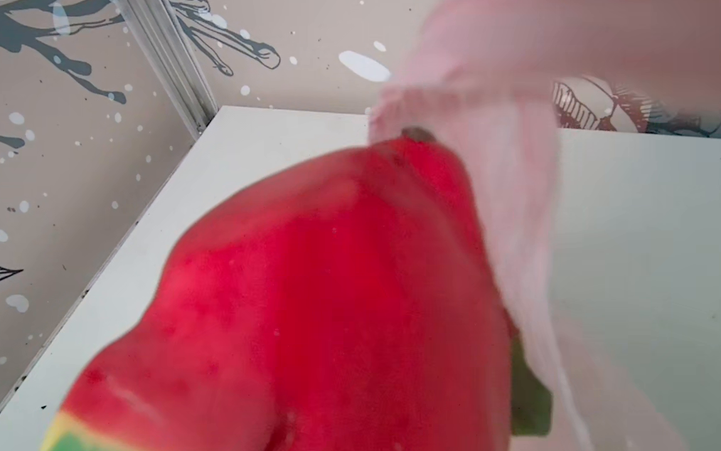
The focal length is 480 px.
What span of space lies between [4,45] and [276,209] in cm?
55.4

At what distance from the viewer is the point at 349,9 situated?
0.52 m

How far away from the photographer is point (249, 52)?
0.61 meters

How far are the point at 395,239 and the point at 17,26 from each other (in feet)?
1.89

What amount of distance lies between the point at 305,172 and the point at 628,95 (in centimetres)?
47.9

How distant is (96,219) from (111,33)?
216 millimetres

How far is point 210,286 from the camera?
0.226 ft

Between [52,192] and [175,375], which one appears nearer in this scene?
[175,375]

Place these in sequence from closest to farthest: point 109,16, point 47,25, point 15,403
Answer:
point 15,403 < point 47,25 < point 109,16

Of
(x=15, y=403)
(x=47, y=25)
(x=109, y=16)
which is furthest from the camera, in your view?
(x=109, y=16)

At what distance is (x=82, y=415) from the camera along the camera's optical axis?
60 mm

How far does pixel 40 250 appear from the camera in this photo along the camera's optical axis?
1.718 ft

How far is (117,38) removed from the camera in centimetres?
58.3

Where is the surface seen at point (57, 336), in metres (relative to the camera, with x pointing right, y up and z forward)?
(-0.329, -0.113, 0.478)

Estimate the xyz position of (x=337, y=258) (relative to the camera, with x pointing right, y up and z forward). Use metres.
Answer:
(-0.004, -0.005, 0.072)

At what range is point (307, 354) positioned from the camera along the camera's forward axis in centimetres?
6.6

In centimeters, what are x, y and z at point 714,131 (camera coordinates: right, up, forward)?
(30.9, 7.5, 46.8)

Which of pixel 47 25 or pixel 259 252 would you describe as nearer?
pixel 259 252

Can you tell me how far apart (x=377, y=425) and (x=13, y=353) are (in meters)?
0.61

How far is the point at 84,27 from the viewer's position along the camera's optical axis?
1.782 feet

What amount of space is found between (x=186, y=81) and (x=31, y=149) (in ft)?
0.74

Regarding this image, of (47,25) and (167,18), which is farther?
(167,18)

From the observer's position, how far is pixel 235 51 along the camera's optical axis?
617 mm
